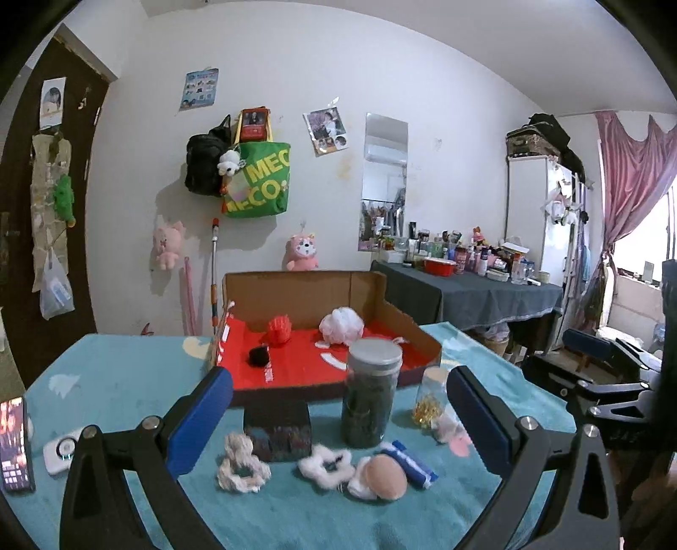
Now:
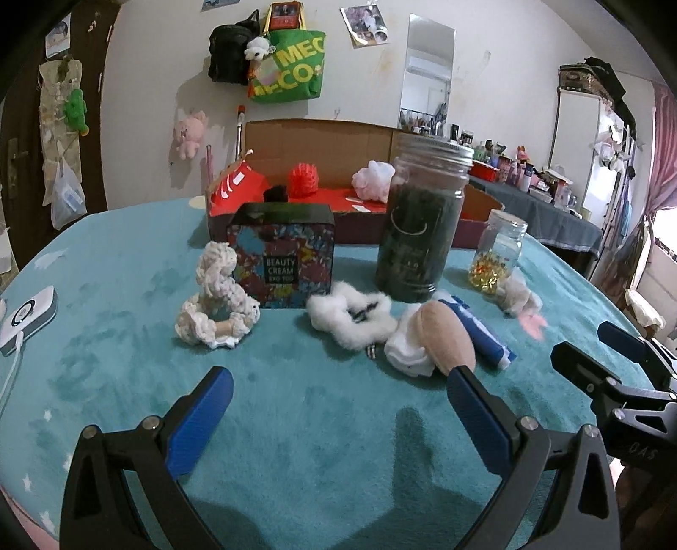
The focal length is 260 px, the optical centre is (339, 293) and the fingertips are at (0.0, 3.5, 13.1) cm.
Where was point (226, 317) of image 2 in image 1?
[249, 475]
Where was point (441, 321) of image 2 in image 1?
[379, 472]
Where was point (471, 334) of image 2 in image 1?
[405, 469]
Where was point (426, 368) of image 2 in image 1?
[372, 496]
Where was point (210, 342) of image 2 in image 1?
[244, 491]
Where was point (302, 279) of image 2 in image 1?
[293, 448]
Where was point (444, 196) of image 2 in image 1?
[382, 387]
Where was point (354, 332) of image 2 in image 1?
[329, 480]
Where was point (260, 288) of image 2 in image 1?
[267, 453]
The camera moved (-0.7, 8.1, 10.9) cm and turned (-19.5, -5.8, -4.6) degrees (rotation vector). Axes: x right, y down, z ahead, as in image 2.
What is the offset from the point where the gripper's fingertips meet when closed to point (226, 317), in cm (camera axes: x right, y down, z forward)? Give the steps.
Match in image 1: (249, 475)
Lens distortion: too large to triangulate
Depth by eye ~ 15.3 cm
Right of the camera ~ -7.2 cm
Down from the camera ~ 1.5 cm
From the fingertips = (right, down, depth) - fingertips = (-7.2, 1.5, 15.3) - (0.0, 3.5, 13.1) = (-7.2, -2.0, 2.2) cm
Would closing now pinch that exact spot? no
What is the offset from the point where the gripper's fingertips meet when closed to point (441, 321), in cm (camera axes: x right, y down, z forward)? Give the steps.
Match in image 1: (379, 472)
Lens distortion: noticeable, but triangulation still works here
Without the rotation = (379, 472) rotated by (19.5, 5.8, 4.6) degrees = (389, 368)
Disparity in x = 389 - 441 = -52 px
Pixels from centre = 389 - 339 = 50 px
Depth = (focal length * move right - pixels from centre * move ahead) / disparity = (260 * (-0.7) - 50 * 10.9) / (-52) = (-182 - 545) / (-52) = -727 / (-52) = 14.0 cm
Right of the camera ~ 5.8 cm
Down from the camera ~ 1.6 cm
From the fingertips = (right, down, depth) - fingertips = (5.8, 1.6, 14.0) - (0.0, 3.5, 13.1) = (5.8, -1.9, 0.9) cm
Would closing now pinch that exact spot? no
